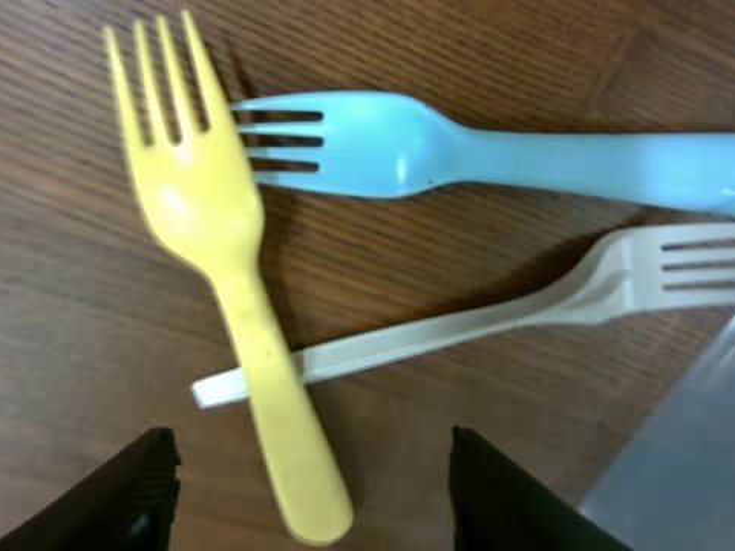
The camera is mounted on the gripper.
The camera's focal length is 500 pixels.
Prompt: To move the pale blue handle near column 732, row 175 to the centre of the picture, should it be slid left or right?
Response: left

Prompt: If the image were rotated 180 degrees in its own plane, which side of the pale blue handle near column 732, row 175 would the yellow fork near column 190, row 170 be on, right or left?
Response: right

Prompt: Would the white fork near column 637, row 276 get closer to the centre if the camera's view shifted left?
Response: no

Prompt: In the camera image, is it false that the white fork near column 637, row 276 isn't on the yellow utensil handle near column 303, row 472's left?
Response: no

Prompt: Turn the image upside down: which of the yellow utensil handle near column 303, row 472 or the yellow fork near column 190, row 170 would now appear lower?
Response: the yellow fork

